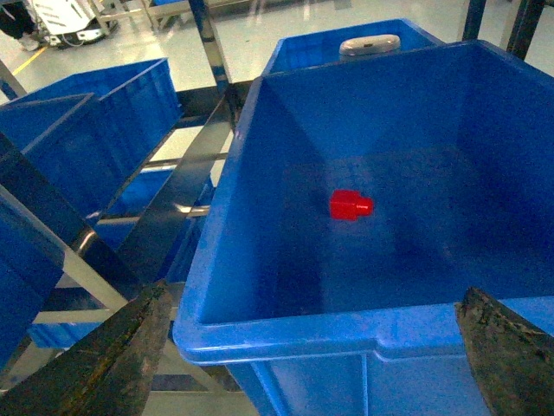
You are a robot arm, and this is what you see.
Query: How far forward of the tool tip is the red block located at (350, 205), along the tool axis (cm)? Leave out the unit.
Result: 36.1
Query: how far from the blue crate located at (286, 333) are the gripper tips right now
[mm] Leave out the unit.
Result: 91
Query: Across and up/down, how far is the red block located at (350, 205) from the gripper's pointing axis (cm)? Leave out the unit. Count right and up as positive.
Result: [+8.0, -16.8]
